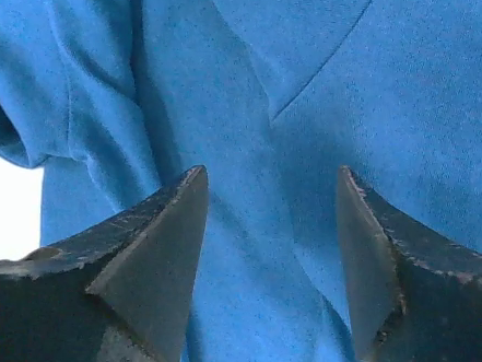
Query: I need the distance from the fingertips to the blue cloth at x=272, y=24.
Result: The blue cloth lies roughly 2.5in from the fingertips.
